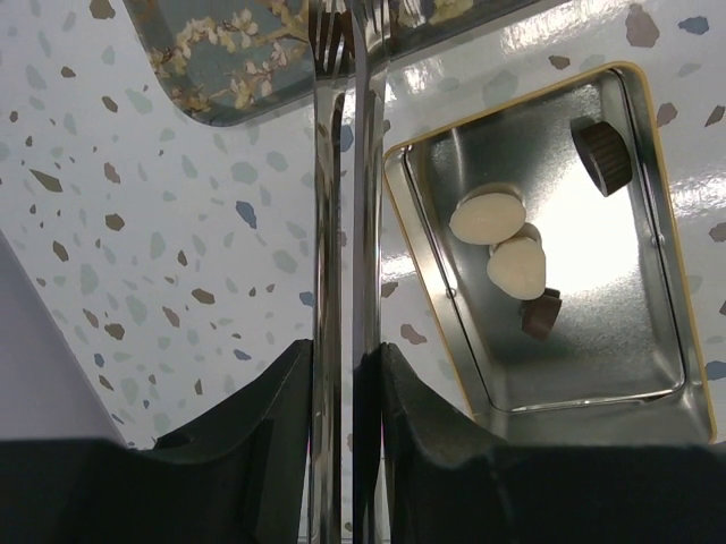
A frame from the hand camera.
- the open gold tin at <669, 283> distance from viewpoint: 23.5 centimeters
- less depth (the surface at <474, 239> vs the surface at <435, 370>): The surface at <474, 239>
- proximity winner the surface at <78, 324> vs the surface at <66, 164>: The surface at <66, 164>
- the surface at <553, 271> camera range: 25.2 centimeters
